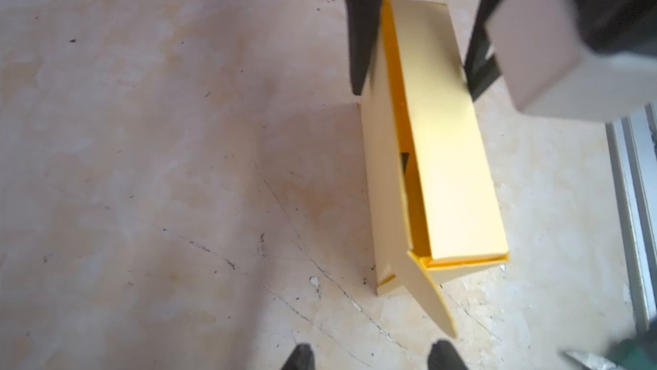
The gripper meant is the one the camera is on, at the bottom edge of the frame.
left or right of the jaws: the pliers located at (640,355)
Should be right.
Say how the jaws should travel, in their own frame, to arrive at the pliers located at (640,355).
Move 18.3 centimetres to the right, 11.1 centimetres down and 8.0 centimetres forward.
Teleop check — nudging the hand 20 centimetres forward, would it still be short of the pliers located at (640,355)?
no
